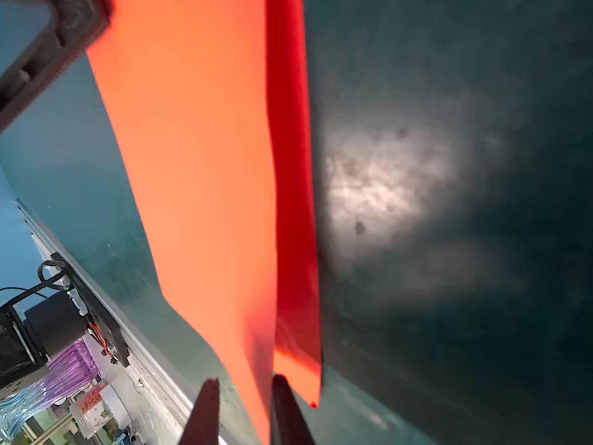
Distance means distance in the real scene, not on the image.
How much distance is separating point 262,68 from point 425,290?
54 mm

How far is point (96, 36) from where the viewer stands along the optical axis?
0.297 feet

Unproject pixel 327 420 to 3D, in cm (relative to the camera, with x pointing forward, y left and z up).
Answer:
(11.7, -1.0, -6.5)

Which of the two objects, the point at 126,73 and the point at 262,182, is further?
the point at 126,73

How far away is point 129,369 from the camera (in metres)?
0.36

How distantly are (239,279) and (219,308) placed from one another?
0.03 m

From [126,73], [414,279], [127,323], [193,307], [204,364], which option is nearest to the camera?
[414,279]

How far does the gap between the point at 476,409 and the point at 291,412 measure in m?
0.04

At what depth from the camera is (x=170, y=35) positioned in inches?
3.13

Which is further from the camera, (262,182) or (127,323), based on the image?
(127,323)

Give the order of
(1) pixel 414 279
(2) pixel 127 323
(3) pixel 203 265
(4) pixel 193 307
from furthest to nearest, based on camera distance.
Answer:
(2) pixel 127 323 > (4) pixel 193 307 > (3) pixel 203 265 > (1) pixel 414 279

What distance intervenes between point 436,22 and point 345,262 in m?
0.05

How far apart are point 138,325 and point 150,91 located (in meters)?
0.22

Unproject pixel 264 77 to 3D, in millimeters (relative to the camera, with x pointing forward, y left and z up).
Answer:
(68, 7, 29)

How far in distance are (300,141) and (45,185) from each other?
1.062 feet

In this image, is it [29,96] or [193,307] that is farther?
[193,307]

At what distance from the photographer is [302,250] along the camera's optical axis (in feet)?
0.28

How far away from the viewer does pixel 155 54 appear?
0.285ft

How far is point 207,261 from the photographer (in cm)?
11.8

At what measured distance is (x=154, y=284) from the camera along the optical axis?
6.98 inches

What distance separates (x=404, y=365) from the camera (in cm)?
8.3

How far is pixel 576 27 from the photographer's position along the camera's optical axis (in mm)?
43

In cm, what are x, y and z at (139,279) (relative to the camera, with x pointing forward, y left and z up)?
(19.4, 10.3, -3.5)
